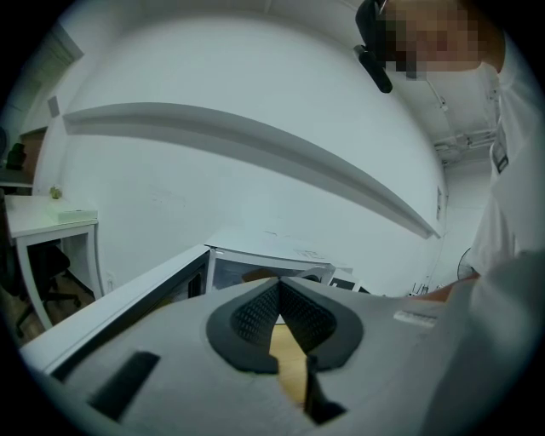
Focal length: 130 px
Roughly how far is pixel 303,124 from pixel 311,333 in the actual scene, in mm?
It's about 779 millimeters.

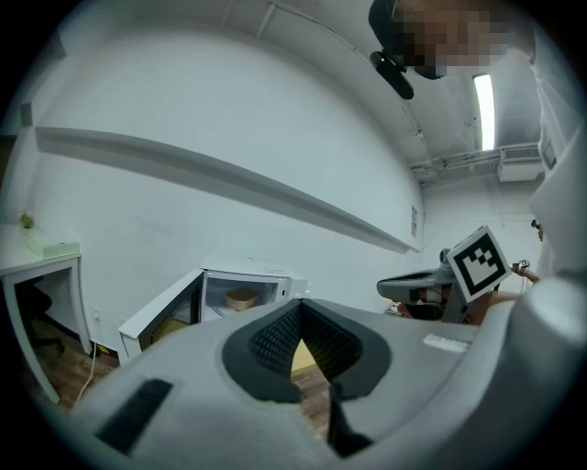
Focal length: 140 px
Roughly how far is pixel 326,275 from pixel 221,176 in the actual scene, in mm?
It's about 1175 millimeters.

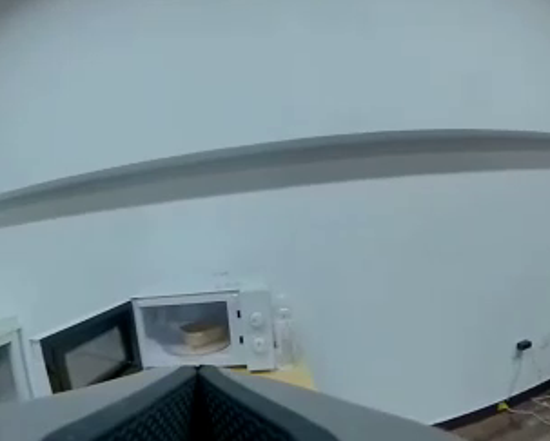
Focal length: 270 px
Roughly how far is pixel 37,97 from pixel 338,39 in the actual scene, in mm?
It's about 1533 millimeters.

